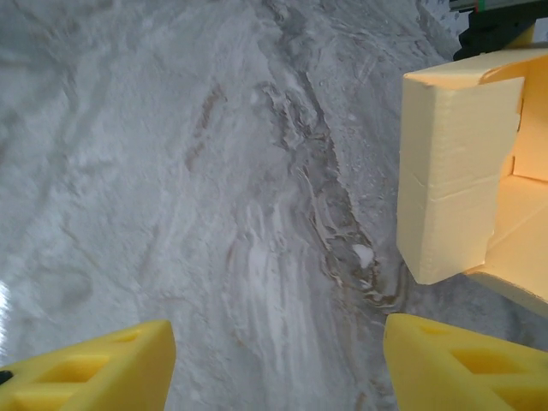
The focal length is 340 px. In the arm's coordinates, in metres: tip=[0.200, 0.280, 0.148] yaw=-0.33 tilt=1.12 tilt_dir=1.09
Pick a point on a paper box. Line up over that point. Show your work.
Paper box: pixel (473, 197)
Spot straight below the gripper: (211, 400)
Offset right in the image ~ 0.098 m
Offset up in the image ~ 0.071 m
Image right, in the arm's axes = (cos(yaw), sin(yaw)) = (cos(-0.33), sin(-0.33)) = (0.946, -0.324)
Image up, in the arm's axes = (-sin(yaw), cos(yaw)) = (0.324, 0.946)
Move = offset right * image right + offset up * image up = 0.098 * (0.946, -0.324) + 0.071 * (0.324, 0.946) = (0.116, 0.035) m
Goal = tip + move = (0.200, 0.280) + (0.116, 0.035) = (0.316, 0.315) m
Distance to move = sqrt(0.116**2 + 0.035**2) = 0.121 m
Lined up already (within 0.02 m)? 0.121 >= 0.02, so no
